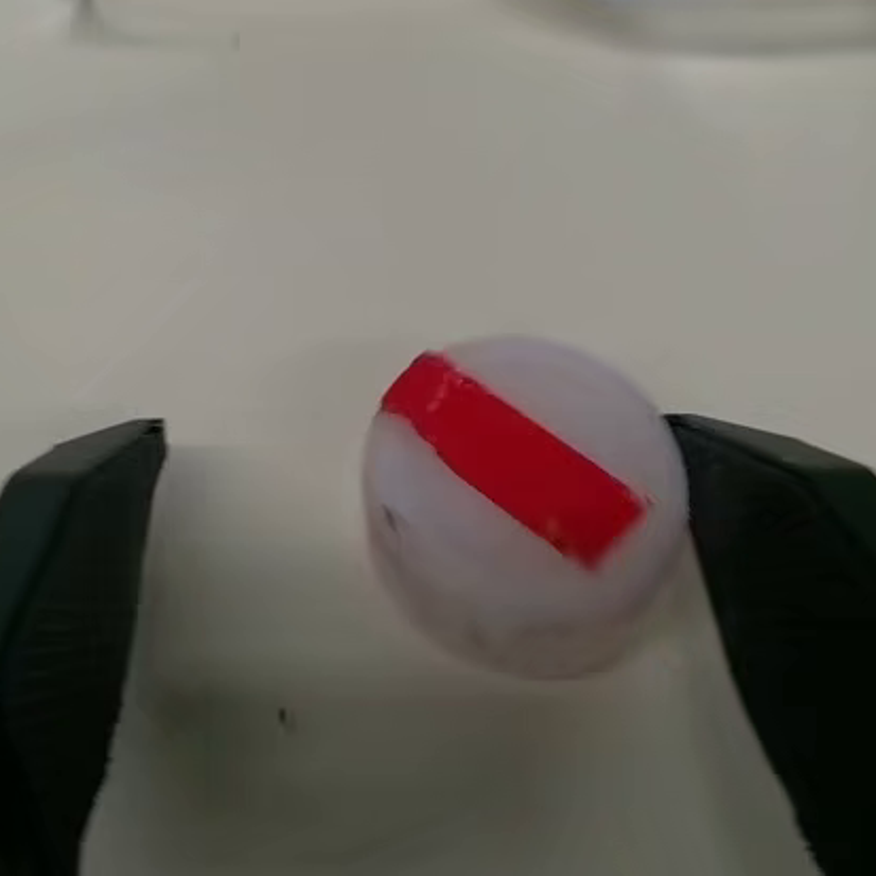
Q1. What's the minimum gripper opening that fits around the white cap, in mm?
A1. Around 34 millimeters, I'd say.

